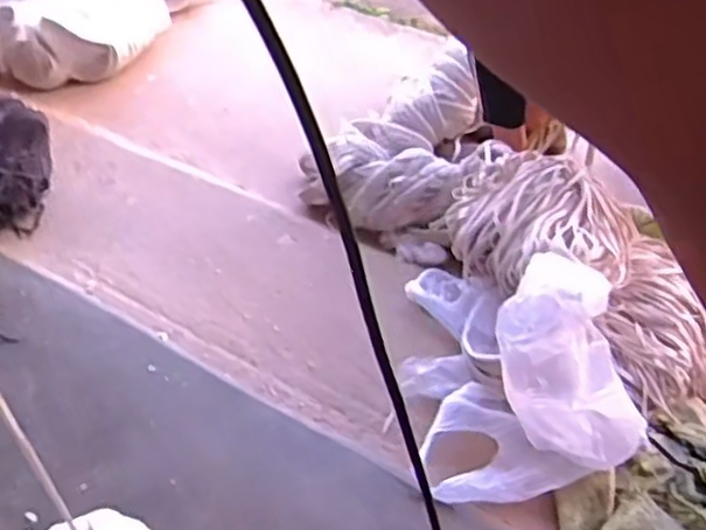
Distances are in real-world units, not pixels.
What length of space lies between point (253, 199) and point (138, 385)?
0.48 metres

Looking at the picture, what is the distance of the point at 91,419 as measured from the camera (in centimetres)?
124.1

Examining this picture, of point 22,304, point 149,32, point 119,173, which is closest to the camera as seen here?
point 22,304

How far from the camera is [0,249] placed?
5.044ft

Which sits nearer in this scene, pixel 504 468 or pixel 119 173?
pixel 504 468

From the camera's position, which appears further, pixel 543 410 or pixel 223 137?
pixel 223 137

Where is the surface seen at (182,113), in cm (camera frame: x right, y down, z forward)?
(-41.3, -36.7, 187.4)

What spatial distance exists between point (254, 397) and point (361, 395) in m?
0.17

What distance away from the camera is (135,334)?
137.1 centimetres

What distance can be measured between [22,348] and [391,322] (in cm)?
64.7

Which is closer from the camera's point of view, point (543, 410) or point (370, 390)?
point (543, 410)

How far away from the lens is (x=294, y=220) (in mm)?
1570

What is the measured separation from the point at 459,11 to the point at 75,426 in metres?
1.17

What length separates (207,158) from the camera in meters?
1.78

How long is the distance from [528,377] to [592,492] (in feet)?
0.60

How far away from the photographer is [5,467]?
1242mm

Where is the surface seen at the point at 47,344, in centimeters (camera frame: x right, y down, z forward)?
(-53.6, 14.0, 135.9)

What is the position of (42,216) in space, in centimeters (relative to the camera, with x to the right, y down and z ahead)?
(-64.0, -10.0, 159.8)

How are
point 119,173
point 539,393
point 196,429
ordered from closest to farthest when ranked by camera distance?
1. point 539,393
2. point 196,429
3. point 119,173

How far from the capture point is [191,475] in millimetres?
1150

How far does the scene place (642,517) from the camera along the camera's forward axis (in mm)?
1012

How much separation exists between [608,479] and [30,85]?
1614 millimetres

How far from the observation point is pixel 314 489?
109.4 cm
